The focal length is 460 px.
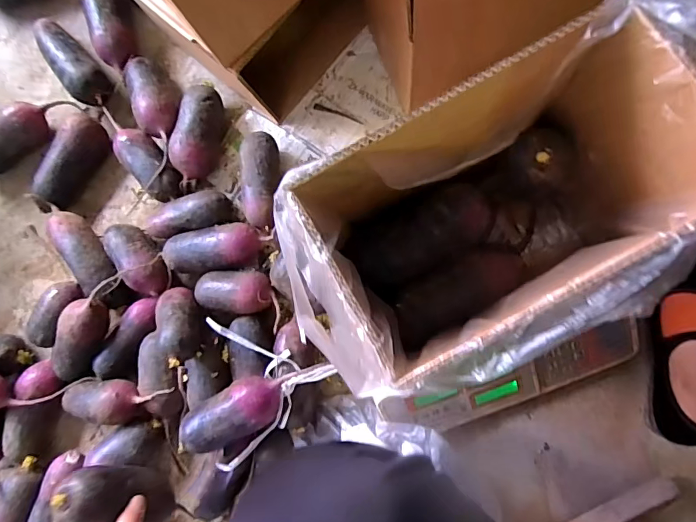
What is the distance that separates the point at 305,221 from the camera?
290 millimetres

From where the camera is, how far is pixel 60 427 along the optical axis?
0.667 metres

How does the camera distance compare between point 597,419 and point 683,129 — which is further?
point 597,419

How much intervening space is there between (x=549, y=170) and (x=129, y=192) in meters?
0.587

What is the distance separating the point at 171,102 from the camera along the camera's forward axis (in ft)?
2.173

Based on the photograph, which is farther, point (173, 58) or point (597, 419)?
point (173, 58)

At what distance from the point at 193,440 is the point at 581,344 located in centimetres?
46.9

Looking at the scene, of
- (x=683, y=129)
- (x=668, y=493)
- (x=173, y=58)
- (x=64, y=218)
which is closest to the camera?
(x=683, y=129)

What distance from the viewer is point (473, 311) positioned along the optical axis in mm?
383

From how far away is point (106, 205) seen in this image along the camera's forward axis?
705 mm

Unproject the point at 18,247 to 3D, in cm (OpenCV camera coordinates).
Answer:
(-50.4, -2.0, 70.2)

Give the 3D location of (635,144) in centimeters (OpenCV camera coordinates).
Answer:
(21.4, -8.6, 34.6)

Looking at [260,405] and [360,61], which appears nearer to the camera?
[260,405]

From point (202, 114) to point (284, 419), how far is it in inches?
16.65

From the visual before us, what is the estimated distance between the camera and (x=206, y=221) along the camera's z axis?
62.1cm

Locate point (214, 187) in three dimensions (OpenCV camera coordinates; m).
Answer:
(-0.200, -0.109, 0.688)

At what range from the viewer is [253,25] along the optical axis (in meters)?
0.534

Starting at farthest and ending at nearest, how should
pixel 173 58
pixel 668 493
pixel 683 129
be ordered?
pixel 173 58, pixel 668 493, pixel 683 129

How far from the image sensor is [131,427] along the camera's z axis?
0.592 metres

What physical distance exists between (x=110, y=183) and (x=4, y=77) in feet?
0.835

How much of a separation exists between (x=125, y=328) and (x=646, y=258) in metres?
0.586

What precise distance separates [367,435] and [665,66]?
44.8 centimetres

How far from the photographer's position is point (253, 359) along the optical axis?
0.576 metres
